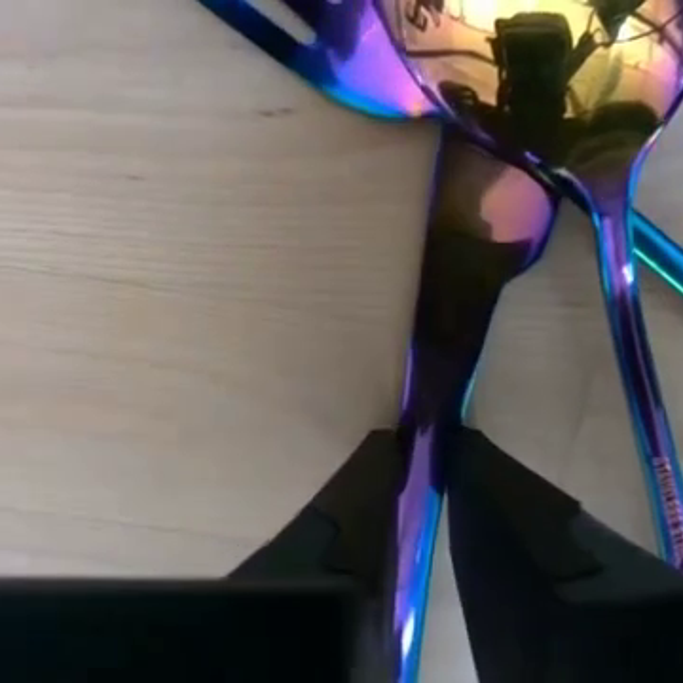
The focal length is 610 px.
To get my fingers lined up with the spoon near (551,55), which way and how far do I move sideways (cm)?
1.4 cm to the right

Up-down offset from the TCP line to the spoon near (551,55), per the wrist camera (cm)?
6.3 cm up

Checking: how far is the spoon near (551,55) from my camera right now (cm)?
approx. 7.8 cm

